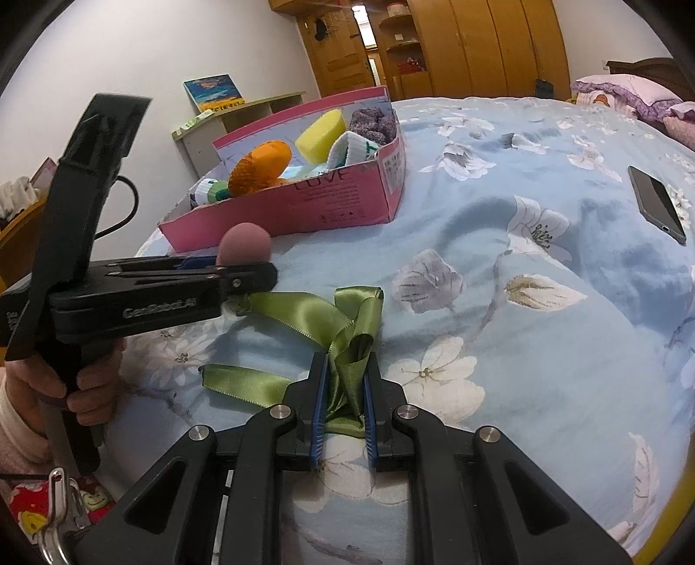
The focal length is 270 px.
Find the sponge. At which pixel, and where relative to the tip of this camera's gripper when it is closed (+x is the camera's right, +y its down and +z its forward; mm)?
(244, 244), offset (-70, -68, 39)

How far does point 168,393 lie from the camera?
0.116 m

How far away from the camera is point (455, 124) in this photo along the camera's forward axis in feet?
1.087

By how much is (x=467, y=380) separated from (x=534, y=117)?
0.702 m

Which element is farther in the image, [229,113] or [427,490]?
[229,113]

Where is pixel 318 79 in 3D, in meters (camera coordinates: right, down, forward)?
(-0.378, -2.770, 2.681)

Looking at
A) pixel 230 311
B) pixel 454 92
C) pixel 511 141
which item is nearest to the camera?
pixel 230 311

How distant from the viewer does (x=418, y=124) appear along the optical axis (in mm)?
344

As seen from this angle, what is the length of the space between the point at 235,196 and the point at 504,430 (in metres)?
0.239

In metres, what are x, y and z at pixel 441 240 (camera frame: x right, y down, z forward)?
(0.056, -0.031, 0.151)

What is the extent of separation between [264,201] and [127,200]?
145.1 cm

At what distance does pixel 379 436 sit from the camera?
69mm

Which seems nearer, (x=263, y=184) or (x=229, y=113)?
(x=263, y=184)

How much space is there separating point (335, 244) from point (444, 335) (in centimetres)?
10.6

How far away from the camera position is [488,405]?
84 mm

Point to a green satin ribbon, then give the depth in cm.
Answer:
(313, 313), 13.7 cm

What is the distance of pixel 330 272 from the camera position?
0.170m

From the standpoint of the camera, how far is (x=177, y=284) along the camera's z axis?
0.305 feet

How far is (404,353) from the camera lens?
118 millimetres

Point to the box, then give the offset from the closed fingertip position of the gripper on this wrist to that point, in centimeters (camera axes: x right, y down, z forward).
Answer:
(326, 204), offset (-1.7, -10.2, 6.4)
